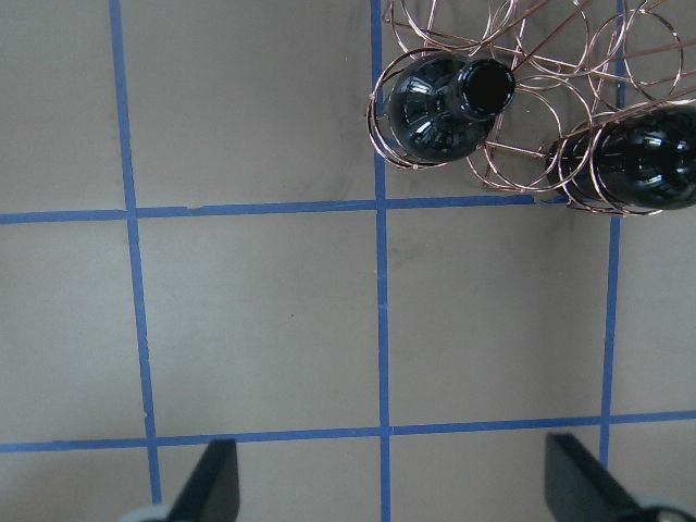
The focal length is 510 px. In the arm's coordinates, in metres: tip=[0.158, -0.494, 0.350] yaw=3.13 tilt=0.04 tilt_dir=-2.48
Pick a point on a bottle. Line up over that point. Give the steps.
Bottle: pixel (433, 125)
Going straight down, the gripper lands at: (351, 289)
Error right in the picture ≈ 0.048 m
Error up in the picture ≈ 0.129 m
Picture right, in the arm's axes = (cos(yaw), sin(yaw)) = (cos(3.13), sin(3.13)) = (-1.000, 0.012)
Picture up, in the arm's axes = (-sin(yaw), cos(yaw)) = (-0.012, -1.000)
Move = error right * picture right + error up * picture up = 0.048 * (-1.000, 0.012) + 0.129 * (-0.012, -1.000) = (-0.050, -0.128) m
New position = tip + move = (0.158, -0.494) + (-0.050, -0.128) = (0.108, -0.622) m
Distance to move = sqrt((-0.050)^2 + (-0.128)^2) = 0.137 m
Already lined up (within 0.02 m)? 0.137 >= 0.02, so no
